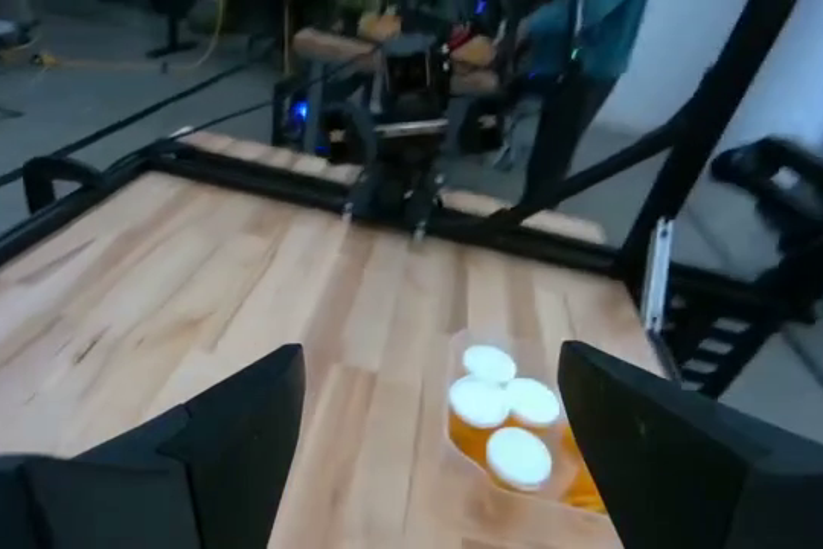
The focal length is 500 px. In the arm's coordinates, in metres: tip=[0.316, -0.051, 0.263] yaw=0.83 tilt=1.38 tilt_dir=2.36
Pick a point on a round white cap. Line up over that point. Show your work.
Round white cap: pixel (488, 363)
Spot straight below the gripper: below the picture
Offset right in the picture ~ 0.111 m
Offset up in the picture ~ 0.239 m
Picture right, in the arm's axes = (cos(yaw), sin(yaw)) = (cos(0.83), sin(0.83)) = (0.675, 0.738)
Picture up, in the arm's axes = (-sin(yaw), cos(yaw)) = (-0.738, 0.675)
Move = offset right * picture right + offset up * picture up = 0.111 * (0.675, 0.738) + 0.239 * (-0.738, 0.675) = (-0.101, 0.243) m
Goal = tip + move = (0.316, -0.051) + (-0.101, 0.243) = (0.215, 0.192) m
Distance to move = sqrt((-0.101)**2 + 0.243**2) = 0.263 m
Lined up already (within 0.02 m)? 0.263 >= 0.02, so no
